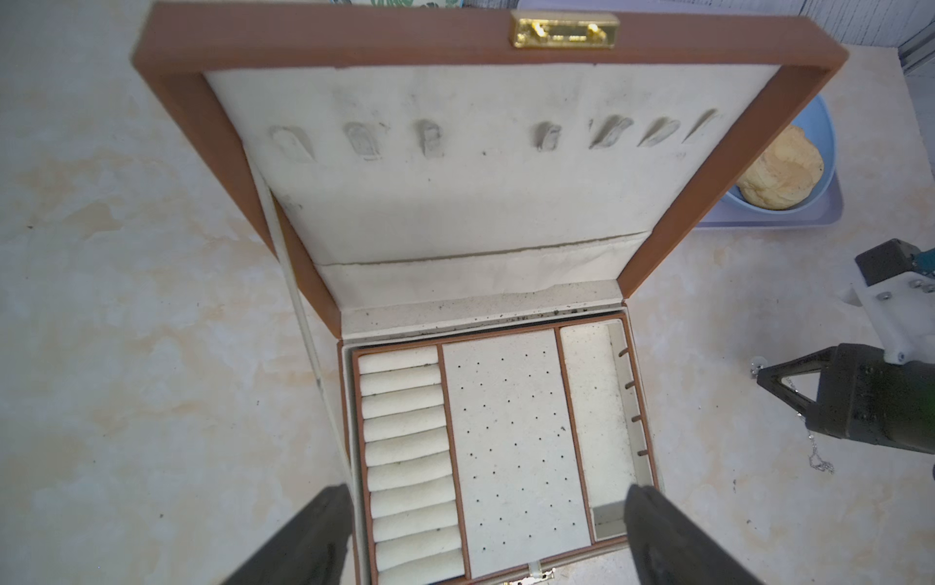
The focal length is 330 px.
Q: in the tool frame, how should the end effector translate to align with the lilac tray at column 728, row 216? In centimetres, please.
Shift it 27.4cm right and 1.2cm up.
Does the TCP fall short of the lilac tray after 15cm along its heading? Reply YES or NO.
YES.
